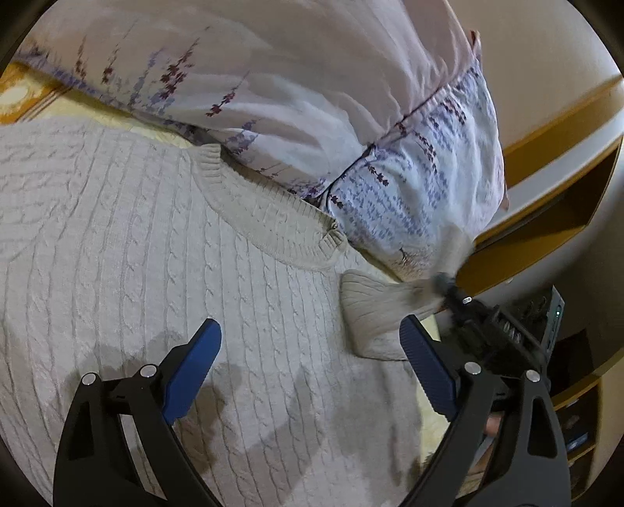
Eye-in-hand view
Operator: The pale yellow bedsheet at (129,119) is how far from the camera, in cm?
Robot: 14.8 cm.
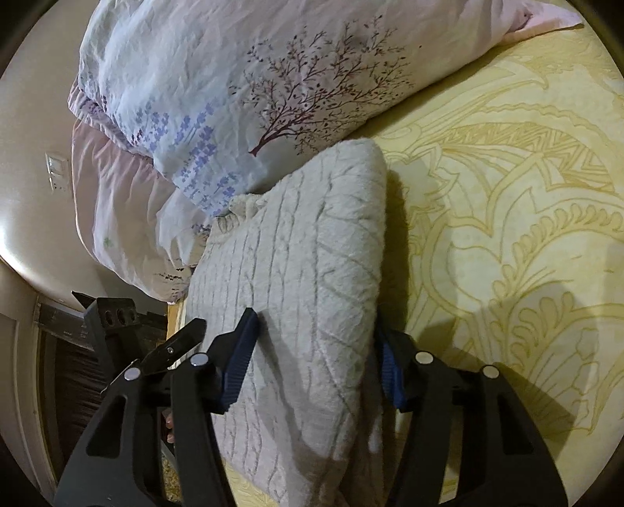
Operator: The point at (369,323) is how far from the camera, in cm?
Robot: 8.7 cm.
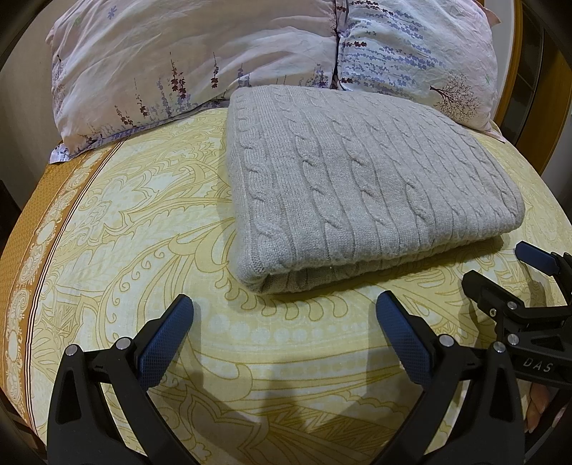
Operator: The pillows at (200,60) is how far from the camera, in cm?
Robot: 21.6 cm.
